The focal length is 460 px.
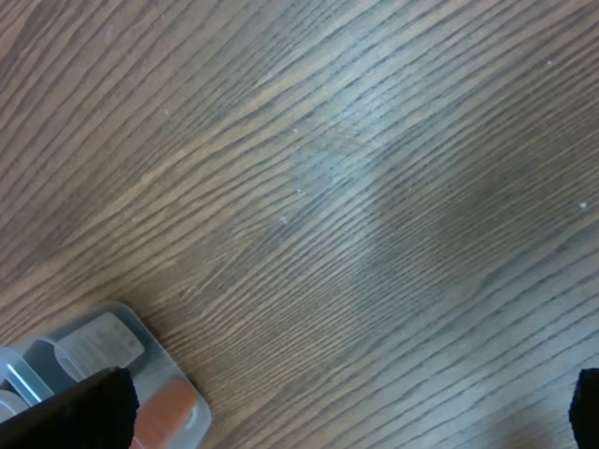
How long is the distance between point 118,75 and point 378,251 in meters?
0.192

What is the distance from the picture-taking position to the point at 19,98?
1.034 feet

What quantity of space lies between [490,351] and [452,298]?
41 mm

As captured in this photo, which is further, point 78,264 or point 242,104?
point 78,264

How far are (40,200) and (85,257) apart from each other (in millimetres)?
48

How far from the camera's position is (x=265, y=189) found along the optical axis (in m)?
0.283

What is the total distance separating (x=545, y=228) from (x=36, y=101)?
1.062 feet

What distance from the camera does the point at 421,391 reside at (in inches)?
11.24

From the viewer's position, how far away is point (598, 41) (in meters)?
0.217

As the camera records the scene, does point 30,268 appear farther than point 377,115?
Yes

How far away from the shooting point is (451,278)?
0.867 ft

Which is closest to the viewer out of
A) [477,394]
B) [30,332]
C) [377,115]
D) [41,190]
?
[377,115]

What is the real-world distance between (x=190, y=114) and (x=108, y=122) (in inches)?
2.23

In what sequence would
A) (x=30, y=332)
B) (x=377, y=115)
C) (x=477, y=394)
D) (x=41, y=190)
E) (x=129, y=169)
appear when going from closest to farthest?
(x=377, y=115) < (x=477, y=394) < (x=129, y=169) < (x=41, y=190) < (x=30, y=332)

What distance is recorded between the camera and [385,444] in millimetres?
301

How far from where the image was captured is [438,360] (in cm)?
27.8

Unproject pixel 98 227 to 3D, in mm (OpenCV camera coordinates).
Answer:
(-133, 2, 321)

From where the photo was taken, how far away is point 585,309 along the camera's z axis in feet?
0.810

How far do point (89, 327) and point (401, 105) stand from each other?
225 mm

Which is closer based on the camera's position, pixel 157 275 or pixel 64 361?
pixel 64 361

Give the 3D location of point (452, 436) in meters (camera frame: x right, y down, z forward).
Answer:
(0.099, 0.137, 0.287)

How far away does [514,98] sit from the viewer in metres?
0.234

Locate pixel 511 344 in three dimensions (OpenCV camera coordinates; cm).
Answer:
(12.8, 7.2, 26.3)
